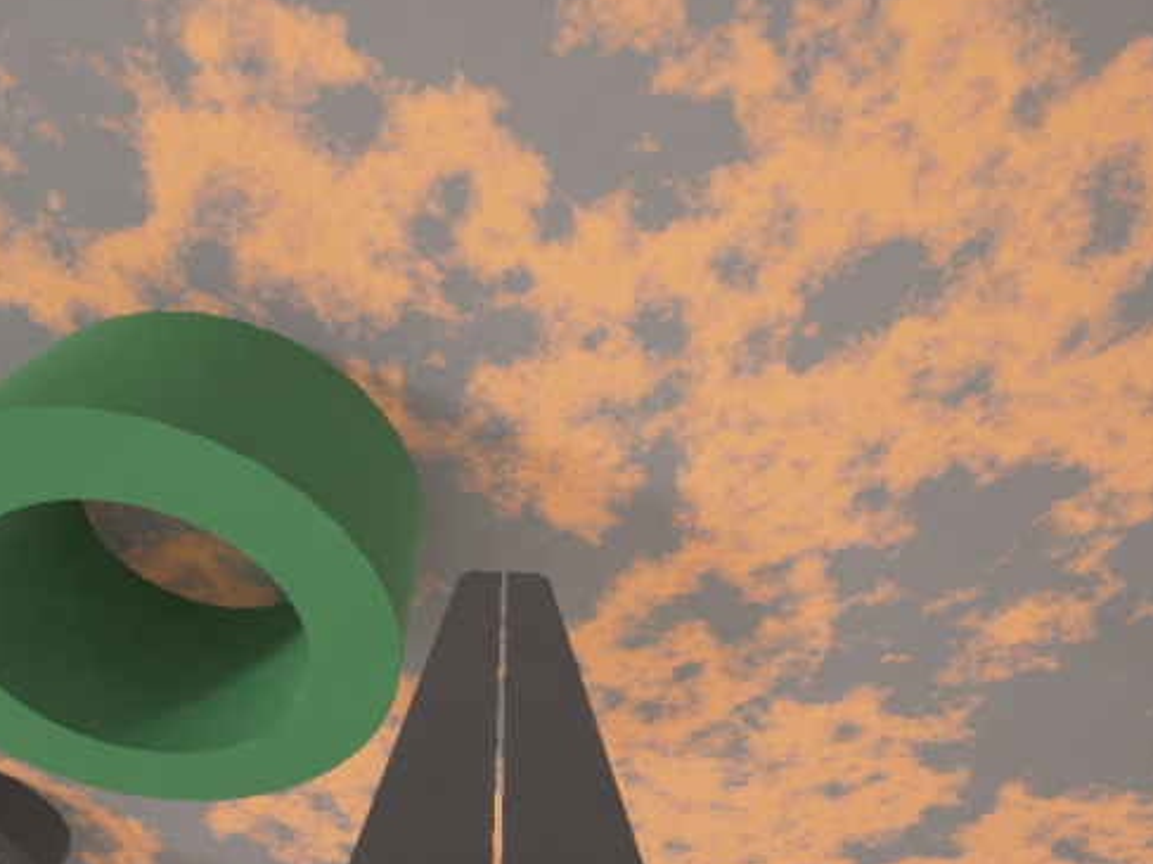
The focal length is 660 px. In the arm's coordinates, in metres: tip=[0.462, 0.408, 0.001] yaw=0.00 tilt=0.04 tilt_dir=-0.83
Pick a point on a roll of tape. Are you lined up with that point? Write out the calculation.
Roll of tape: at (110, 635)
Going straight down, the gripper lands at: (501, 366)
Offset right in the picture ≈ -0.105 m
Offset up in the picture ≈ -0.071 m
Picture right, in the arm's axes = (cos(yaw), sin(yaw)) = (cos(0.00), sin(0.00)) = (1.000, 0.000)
Picture up, in the arm's axes = (-sin(yaw), cos(yaw)) = (0.000, 1.000)
Move = offset right × picture right + offset up × picture up = -0.105 × (1.000, 0.000) + (-0.071) × (0.000, 1.000) = (-0.105, -0.071) m
Target = tip + move = (0.462, 0.408) + (-0.105, -0.071) = (0.357, 0.337) m
Distance to move = √((-0.105)² + (-0.071)²) = 0.127 m
Lined up (within 0.02 m)? 0.127 ≥ 0.02, so no
